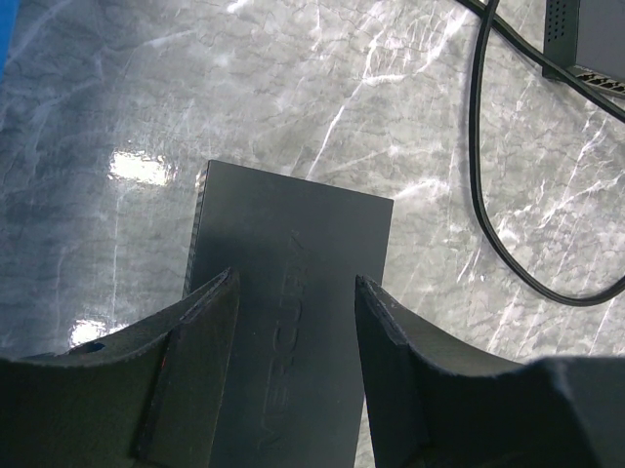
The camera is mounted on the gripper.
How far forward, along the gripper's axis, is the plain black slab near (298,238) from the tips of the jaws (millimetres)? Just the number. 37
